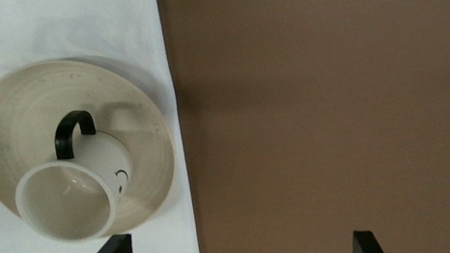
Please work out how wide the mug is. 8.0 cm
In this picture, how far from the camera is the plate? 42.0 cm
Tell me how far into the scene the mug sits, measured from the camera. 44.4 cm
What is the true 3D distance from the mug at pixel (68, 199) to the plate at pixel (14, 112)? 11.7 cm
